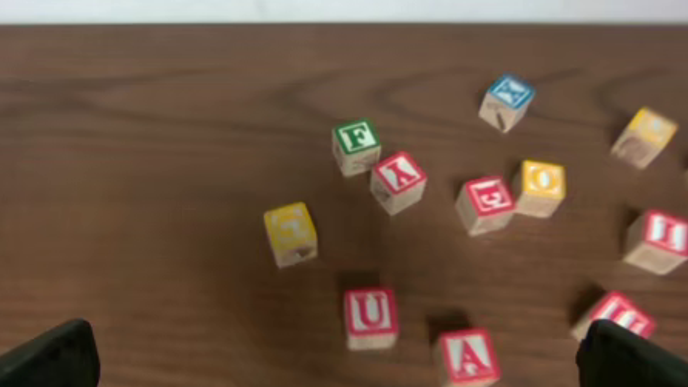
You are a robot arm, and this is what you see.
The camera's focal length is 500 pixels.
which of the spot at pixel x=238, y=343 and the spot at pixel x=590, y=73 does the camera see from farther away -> The spot at pixel x=590, y=73.
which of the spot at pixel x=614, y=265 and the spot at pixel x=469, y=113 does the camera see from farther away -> The spot at pixel x=469, y=113.
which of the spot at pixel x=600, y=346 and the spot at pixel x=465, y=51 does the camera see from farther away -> The spot at pixel x=465, y=51.
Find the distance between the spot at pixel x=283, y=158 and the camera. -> 16.3 inches.
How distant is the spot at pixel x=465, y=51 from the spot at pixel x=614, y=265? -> 9.3 inches.
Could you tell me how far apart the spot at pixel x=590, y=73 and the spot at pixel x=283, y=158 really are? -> 11.9 inches.
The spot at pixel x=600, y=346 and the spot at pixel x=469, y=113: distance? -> 14.6 inches.
